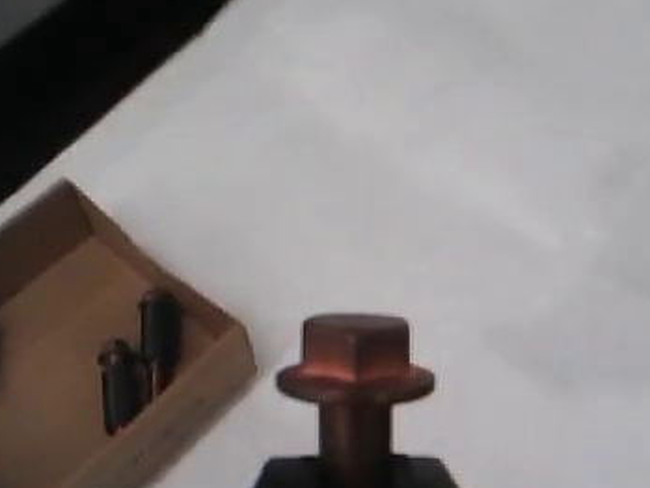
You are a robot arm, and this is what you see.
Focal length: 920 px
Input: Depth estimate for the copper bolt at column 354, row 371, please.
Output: 10.9 cm
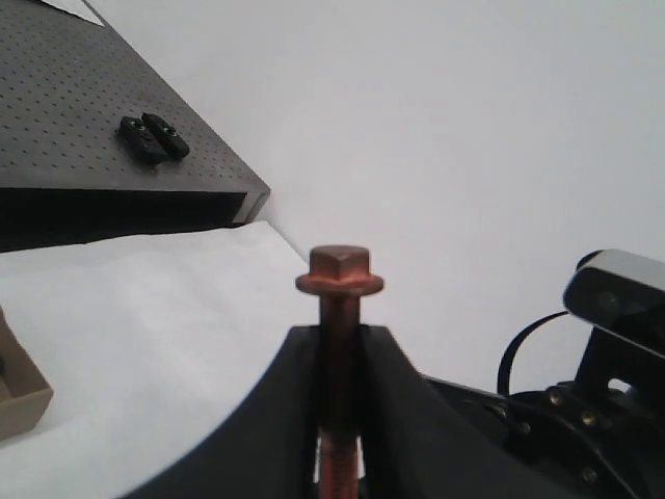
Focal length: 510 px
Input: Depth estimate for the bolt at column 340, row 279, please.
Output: 10.8 cm
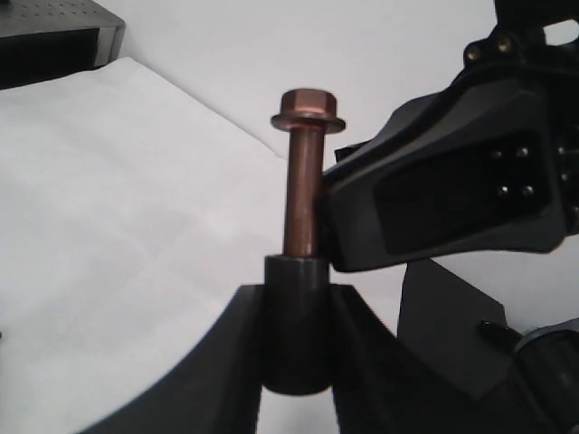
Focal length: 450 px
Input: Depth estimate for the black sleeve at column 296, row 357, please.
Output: 10.4 cm
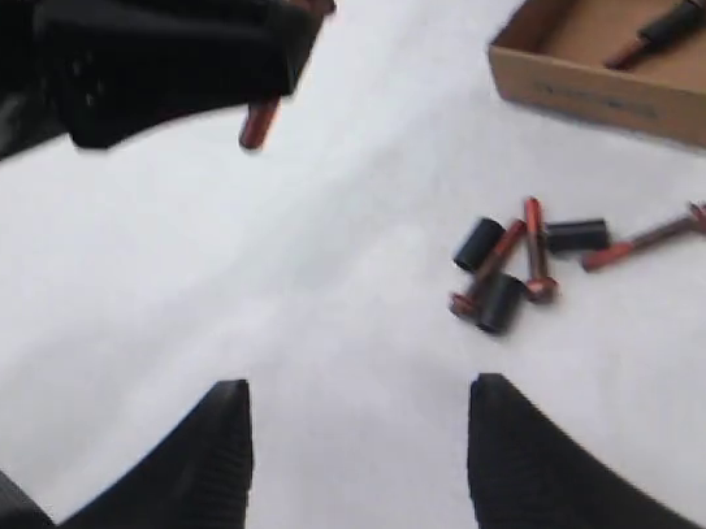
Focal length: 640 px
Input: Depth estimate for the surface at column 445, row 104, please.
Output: 45.6 cm
